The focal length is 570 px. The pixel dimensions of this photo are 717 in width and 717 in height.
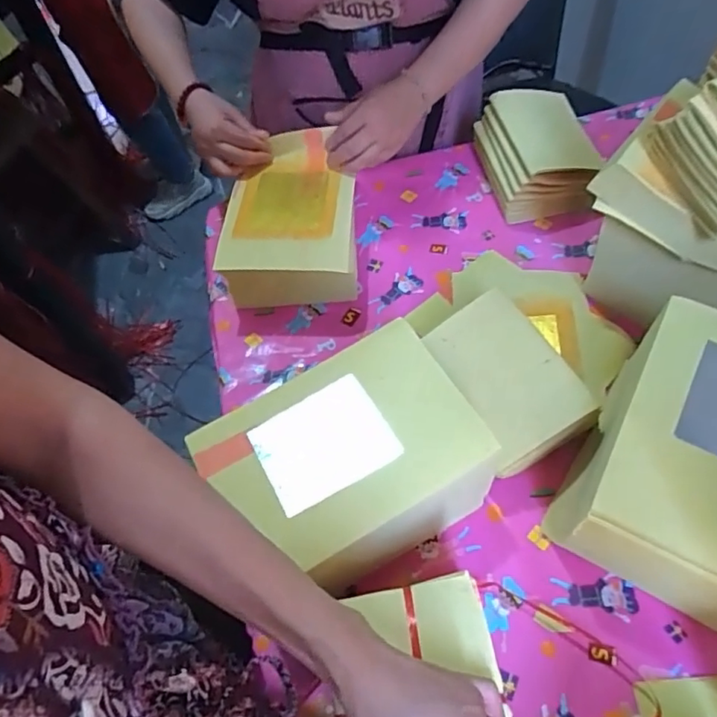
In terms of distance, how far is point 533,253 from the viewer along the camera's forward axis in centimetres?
73.5

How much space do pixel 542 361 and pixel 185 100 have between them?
0.55 metres

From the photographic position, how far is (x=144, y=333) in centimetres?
165.0

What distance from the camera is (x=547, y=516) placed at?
1.848 ft

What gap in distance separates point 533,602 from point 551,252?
0.43m

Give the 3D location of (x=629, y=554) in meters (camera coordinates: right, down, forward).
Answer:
(0.219, 0.159, 0.458)

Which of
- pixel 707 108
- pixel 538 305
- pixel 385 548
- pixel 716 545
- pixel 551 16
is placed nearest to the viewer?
pixel 716 545

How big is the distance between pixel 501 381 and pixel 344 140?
1.214ft

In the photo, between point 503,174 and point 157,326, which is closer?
point 503,174

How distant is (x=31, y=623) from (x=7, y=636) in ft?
0.04

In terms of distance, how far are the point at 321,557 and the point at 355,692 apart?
5.04 inches

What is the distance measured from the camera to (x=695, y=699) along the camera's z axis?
47.5 cm

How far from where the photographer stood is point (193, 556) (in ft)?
1.08

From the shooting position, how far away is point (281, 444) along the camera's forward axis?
49.9 centimetres

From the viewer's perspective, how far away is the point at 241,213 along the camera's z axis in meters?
0.71

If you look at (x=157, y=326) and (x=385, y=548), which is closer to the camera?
(x=385, y=548)

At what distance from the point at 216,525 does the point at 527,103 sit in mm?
672

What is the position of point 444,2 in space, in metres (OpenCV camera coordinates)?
(0.113, -0.467, 0.743)

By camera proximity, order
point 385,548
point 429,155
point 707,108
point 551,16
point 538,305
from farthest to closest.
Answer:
1. point 551,16
2. point 429,155
3. point 538,305
4. point 385,548
5. point 707,108

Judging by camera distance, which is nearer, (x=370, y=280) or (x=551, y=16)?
(x=370, y=280)

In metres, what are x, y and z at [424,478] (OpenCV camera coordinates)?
(0.054, 0.099, 0.467)

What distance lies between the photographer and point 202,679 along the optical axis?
0.31 metres

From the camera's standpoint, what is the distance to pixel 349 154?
2.322 ft
